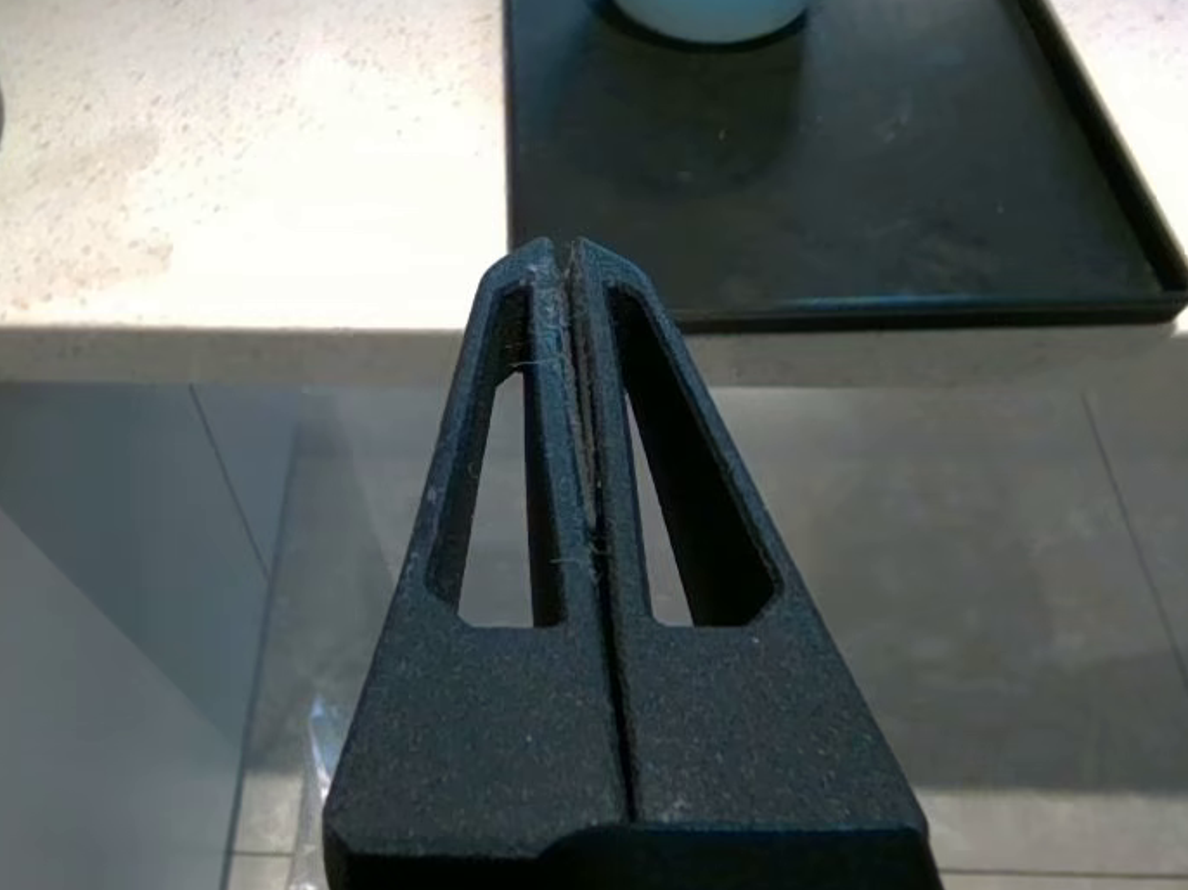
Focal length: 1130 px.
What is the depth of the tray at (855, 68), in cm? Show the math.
Physical size ~ 25.3 cm
Opposite edges: (505, 76), (1080, 64)
Apparent size = sqrt((1080 - 505)**2 + (76 - 64)**2) = 575 px
Depth = focal length * physical size / apparent size = 1130 * 25.3 / 575 = 49.7 cm
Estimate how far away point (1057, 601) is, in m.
1.20
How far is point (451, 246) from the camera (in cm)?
45.6
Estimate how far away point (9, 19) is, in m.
0.56
